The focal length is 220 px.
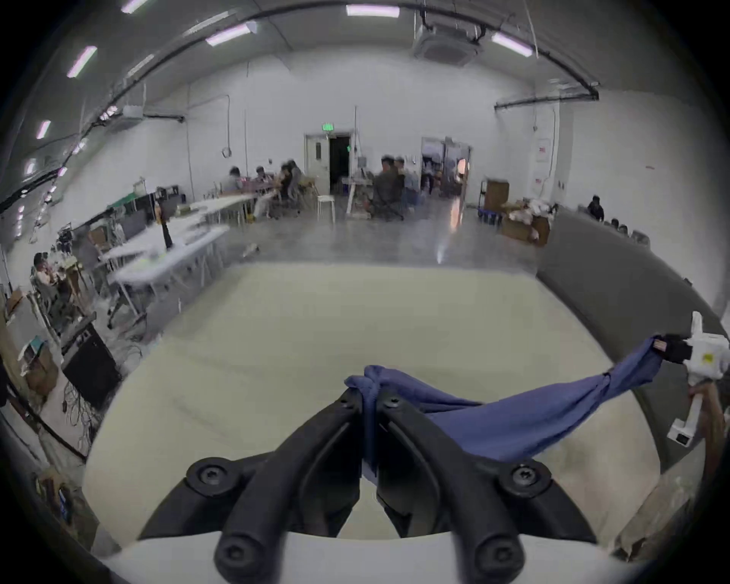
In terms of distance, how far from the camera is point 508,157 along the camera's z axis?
5.309m

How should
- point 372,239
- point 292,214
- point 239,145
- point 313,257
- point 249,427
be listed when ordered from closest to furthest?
point 249,427 → point 313,257 → point 372,239 → point 292,214 → point 239,145

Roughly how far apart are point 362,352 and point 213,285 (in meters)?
0.880

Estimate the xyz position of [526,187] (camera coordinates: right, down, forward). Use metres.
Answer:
(5.736, -3.759, 5.759)

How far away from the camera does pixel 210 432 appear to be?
37.3cm

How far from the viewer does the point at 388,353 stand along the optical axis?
0.651 meters

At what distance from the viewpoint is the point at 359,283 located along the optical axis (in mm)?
1018

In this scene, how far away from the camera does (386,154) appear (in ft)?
18.410

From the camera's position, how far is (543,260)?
1.065 m

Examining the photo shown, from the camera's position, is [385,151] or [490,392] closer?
[490,392]

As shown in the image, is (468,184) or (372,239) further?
(468,184)

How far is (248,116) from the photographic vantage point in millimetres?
4576

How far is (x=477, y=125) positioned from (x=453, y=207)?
298.9 cm

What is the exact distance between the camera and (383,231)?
3.449 meters

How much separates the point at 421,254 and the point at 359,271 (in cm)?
177.6

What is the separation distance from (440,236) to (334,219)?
1933 millimetres

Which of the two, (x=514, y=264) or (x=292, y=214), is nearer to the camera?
(x=514, y=264)

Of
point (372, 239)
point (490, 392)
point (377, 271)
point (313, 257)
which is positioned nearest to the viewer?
point (490, 392)

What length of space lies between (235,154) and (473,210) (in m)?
7.943

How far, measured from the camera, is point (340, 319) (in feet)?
2.577

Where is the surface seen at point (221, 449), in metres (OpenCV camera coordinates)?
(-0.337, 0.368, 0.346)

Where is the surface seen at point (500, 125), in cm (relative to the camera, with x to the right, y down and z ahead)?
(438.2, -545.4, 473.5)

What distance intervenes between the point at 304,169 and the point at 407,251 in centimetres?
499.5
